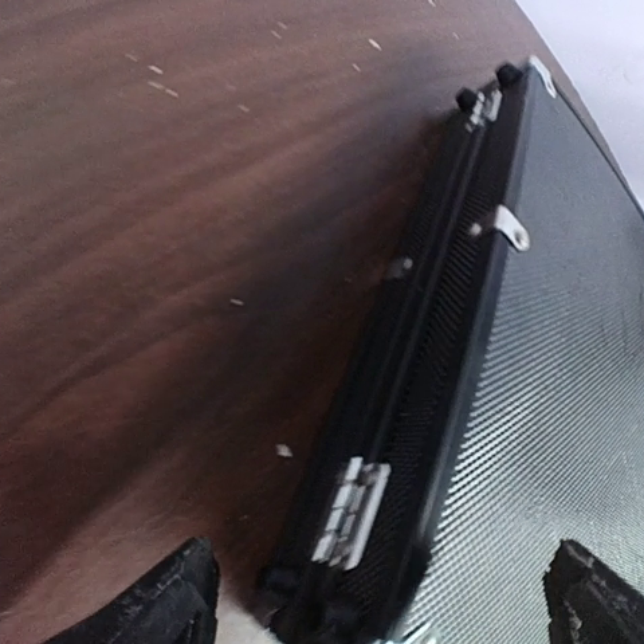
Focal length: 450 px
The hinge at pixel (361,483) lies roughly 1.3 in from the fingertips.
